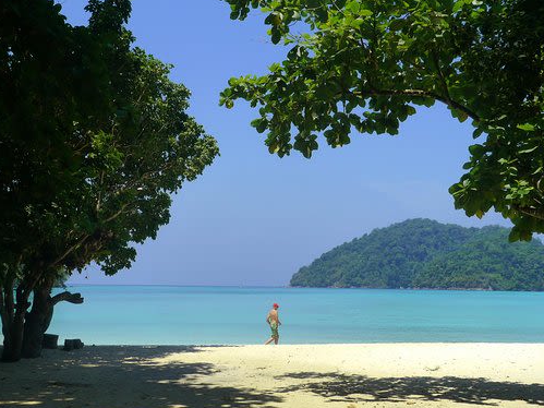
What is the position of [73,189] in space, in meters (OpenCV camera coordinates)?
(-3.68, -0.27, 11.61)

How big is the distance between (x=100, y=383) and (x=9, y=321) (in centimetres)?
425

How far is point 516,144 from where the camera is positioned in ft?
27.8

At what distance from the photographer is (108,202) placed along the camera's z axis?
566 inches

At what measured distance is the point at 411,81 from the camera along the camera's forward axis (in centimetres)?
1082

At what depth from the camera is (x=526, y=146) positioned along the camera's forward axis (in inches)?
324

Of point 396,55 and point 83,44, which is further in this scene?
point 396,55

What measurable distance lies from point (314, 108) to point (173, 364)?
25.5 feet

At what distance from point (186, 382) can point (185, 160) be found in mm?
6225

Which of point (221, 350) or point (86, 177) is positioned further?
point (221, 350)

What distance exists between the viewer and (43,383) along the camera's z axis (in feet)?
37.3

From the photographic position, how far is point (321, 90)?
31.9ft

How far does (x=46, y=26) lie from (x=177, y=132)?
10.2 meters

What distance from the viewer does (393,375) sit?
13547mm

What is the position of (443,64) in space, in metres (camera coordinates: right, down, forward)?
(2.66, -2.17, 10.12)

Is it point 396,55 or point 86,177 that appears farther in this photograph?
point 86,177

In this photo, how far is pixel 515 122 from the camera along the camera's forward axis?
8.65 metres

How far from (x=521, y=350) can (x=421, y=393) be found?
900 centimetres

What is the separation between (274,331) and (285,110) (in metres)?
14.9

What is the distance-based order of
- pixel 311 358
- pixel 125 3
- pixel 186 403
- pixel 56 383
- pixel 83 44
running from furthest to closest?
pixel 311 358 > pixel 125 3 > pixel 56 383 > pixel 186 403 > pixel 83 44

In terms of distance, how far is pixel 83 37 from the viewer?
19.6 feet

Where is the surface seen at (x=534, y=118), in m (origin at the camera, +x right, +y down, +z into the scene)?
(3.38, -1.11, 8.45)

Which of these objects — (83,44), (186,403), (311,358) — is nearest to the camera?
(83,44)
